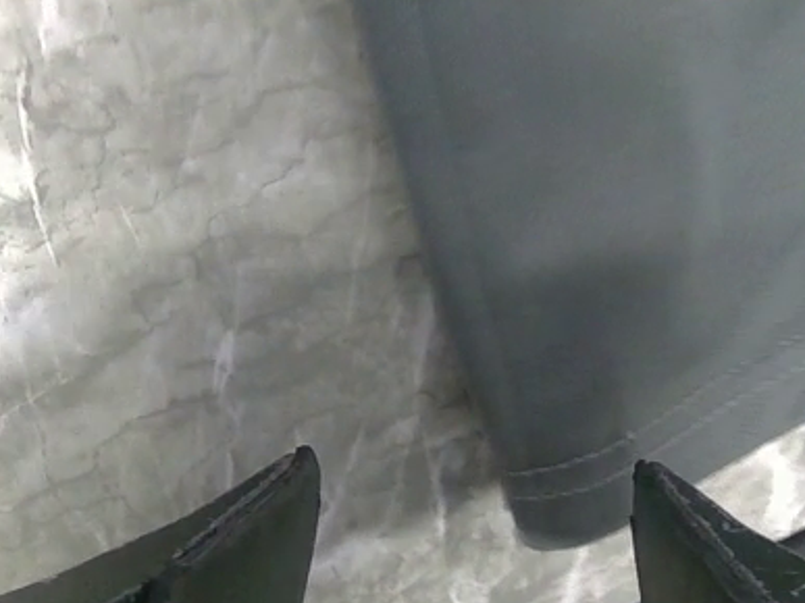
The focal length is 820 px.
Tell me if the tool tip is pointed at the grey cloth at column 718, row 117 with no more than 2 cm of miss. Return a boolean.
false

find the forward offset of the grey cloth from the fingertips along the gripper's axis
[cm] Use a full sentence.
In the gripper's forward direction, the gap from the tips to the grey cloth measures 6.7 cm.

